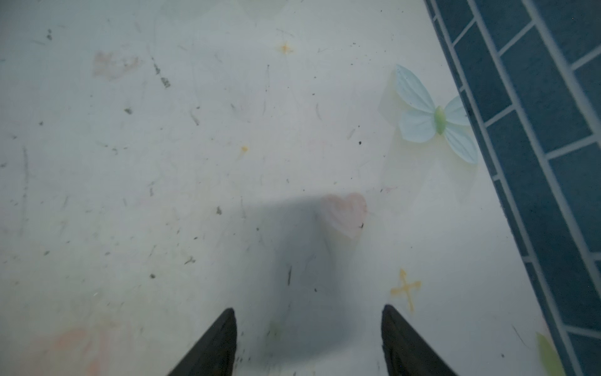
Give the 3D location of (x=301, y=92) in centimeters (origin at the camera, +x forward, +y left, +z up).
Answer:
(18.9, 0.1, 8.5)

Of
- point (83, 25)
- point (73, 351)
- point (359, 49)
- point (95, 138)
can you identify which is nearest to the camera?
point (73, 351)

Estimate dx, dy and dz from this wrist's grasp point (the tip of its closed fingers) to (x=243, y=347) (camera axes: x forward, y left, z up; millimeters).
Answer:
(27, 35, -32)

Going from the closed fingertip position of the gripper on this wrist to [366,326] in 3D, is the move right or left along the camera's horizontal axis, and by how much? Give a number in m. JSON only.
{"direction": "right", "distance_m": 0.041}

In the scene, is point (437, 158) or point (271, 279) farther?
point (437, 158)

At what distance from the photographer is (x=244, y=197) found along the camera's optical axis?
14.9 centimetres

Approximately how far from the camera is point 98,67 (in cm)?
15.4

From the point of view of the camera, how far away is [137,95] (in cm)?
15.4

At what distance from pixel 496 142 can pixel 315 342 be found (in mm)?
296

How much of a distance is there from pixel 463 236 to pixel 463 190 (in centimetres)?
4.2

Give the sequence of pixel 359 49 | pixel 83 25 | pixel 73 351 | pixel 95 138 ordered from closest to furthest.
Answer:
pixel 73 351 < pixel 95 138 < pixel 83 25 < pixel 359 49

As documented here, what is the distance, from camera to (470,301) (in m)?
0.17

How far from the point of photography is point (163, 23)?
0.18m

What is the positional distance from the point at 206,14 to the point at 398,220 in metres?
0.24

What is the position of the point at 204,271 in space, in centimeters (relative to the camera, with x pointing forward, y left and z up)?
(12.9, 6.1, -4.4)

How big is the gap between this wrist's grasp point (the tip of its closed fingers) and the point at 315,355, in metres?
0.05

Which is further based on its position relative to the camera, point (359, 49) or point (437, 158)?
point (359, 49)

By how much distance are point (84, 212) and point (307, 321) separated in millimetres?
148

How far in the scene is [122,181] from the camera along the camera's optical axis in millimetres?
135

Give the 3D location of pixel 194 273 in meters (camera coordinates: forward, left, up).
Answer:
(0.128, 0.066, -0.044)

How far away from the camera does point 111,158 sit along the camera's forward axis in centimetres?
13.7

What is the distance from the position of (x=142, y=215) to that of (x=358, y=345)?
157mm

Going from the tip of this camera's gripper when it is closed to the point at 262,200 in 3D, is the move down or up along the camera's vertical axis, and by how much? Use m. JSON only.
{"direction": "up", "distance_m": 0.047}

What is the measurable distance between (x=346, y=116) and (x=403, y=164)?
0.215ft

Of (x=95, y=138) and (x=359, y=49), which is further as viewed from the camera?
(x=359, y=49)

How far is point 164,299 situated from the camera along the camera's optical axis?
121mm

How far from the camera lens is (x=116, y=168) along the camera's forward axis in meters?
0.14
